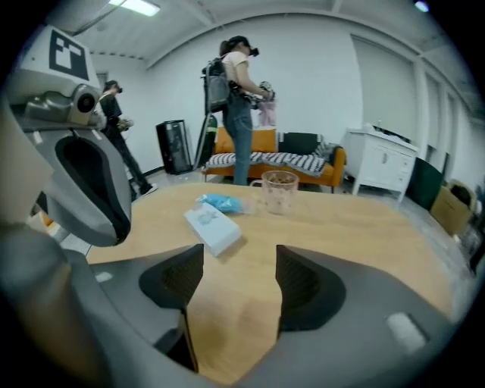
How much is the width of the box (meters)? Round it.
0.07 metres

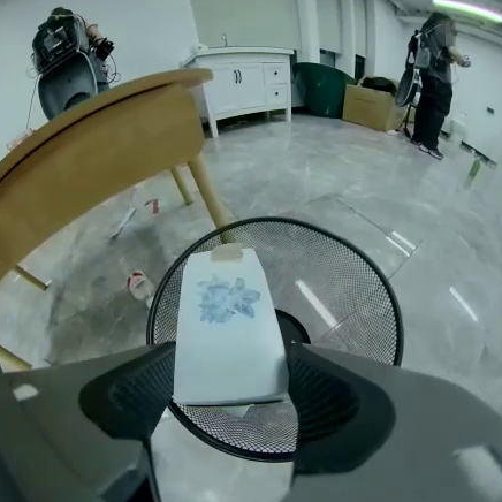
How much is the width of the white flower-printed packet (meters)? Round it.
0.06 metres

